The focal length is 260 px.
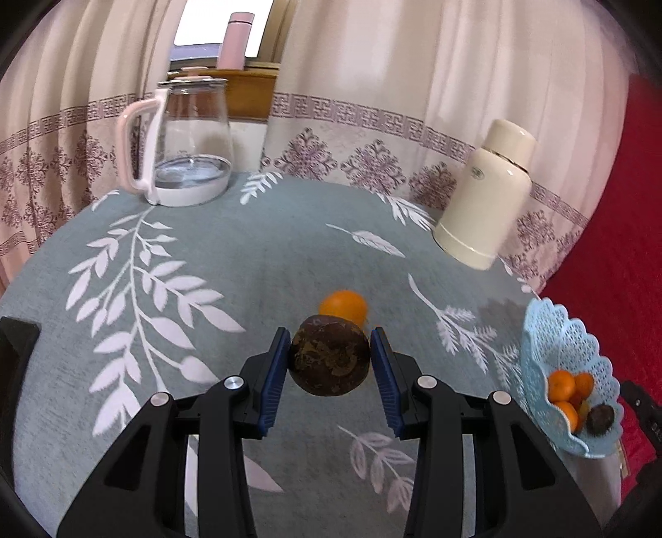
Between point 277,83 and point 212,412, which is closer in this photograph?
point 212,412

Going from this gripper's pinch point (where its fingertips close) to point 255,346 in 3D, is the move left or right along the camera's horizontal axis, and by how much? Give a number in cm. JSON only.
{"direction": "left", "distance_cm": 5.4}

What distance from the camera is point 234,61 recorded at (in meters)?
0.391

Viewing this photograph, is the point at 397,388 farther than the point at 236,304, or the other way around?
the point at 236,304

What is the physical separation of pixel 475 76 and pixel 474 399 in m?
0.660

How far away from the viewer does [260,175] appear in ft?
1.462

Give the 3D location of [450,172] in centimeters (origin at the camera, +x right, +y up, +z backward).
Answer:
(30.3, 24.6, -54.7)

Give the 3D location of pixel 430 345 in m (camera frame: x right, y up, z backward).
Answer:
(0.094, -0.068, -0.216)

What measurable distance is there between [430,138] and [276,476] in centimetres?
64.3

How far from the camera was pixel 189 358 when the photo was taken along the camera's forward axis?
15.5 cm

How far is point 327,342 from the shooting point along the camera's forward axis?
0.354 feet

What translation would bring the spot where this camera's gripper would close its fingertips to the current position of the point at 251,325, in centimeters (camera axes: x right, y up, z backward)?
(-6.1, -0.8, -6.3)

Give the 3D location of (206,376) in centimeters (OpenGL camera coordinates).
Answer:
(-8.3, -7.1, -14.8)

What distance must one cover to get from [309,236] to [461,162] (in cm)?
46.3

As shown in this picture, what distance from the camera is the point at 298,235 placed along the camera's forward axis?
0.310 metres

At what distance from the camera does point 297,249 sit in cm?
28.6

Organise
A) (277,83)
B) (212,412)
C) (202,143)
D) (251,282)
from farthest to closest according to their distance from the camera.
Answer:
(277,83)
(202,143)
(251,282)
(212,412)

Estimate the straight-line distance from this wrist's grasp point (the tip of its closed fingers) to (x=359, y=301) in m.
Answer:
0.077

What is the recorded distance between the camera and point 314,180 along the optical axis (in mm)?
482

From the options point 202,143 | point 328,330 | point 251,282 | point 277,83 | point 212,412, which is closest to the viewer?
point 212,412

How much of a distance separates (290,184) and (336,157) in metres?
0.151

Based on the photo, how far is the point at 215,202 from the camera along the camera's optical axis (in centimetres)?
34.2

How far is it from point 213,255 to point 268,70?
0.494 m

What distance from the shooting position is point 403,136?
47.3cm

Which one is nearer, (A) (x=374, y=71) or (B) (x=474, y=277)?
(B) (x=474, y=277)

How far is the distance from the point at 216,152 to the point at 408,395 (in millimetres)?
405

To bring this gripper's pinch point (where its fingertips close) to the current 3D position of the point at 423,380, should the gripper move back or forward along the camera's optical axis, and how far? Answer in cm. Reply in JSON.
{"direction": "back", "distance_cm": 5.6}
